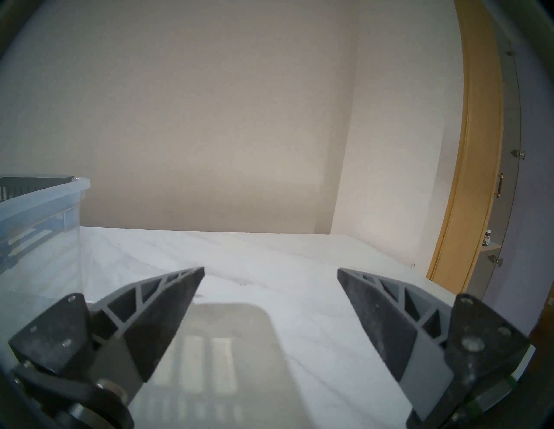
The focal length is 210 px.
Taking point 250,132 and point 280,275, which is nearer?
point 280,275

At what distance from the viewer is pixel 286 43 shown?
896 mm

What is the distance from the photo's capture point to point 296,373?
10.95 inches

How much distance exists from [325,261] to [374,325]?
2.086 ft

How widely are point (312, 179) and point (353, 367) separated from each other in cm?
90.9

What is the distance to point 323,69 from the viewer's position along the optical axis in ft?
3.192

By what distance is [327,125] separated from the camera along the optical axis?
1050 millimetres

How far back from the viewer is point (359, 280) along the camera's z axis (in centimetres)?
9.2

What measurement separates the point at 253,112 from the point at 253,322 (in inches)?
34.15

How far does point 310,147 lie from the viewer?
105.5cm

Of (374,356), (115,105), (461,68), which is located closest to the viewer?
(374,356)

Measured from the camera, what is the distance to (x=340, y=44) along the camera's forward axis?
3.146 feet

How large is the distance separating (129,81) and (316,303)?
1.065 m

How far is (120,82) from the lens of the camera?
750 millimetres

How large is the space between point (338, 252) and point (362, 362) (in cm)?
51.1

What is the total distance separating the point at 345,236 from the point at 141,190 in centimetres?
97.4

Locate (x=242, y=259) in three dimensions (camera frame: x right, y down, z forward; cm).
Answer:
(-9.5, 14.5, 63.4)

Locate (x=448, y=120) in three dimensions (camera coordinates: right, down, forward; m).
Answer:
(0.575, -0.300, 0.593)

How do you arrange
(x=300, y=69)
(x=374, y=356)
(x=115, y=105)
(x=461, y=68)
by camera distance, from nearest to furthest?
1. (x=374, y=356)
2. (x=461, y=68)
3. (x=115, y=105)
4. (x=300, y=69)

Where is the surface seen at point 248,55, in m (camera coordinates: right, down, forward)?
(-0.114, -0.700, 0.869)

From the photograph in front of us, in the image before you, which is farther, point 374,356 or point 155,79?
point 155,79

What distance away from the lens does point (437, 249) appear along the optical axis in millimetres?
748
